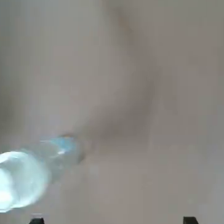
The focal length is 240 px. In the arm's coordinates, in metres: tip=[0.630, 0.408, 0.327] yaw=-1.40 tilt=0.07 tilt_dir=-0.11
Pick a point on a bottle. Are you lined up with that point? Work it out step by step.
Bottle: pixel (24, 175)
Spot straight below the gripper: (122, 155)
Gap right in the picture ≈ -0.104 m
Gap up in the picture ≈ 0.007 m, ignoring height (the point only appears below the landing spot because of the viewpoint)
Picture right, in the arm's axes = (cos(yaw), sin(yaw)) = (cos(-1.40), sin(-1.40)) = (0.170, -0.985)
Picture up, in the arm's axes = (-sin(yaw), cos(yaw)) = (0.985, 0.170)
Move = gap right * picture right + gap up * picture up = -0.104 * (0.170, -0.985) + 0.007 * (0.985, 0.170) = (-0.011, 0.104) m
Goal = tip + move = (0.630, 0.408) + (-0.011, 0.104) = (0.619, 0.512) m
Distance to move = sqrt((-0.011)^2 + 0.104^2) = 0.105 m
Lined up (within 0.02 m)? 0.105 >= 0.02, so no
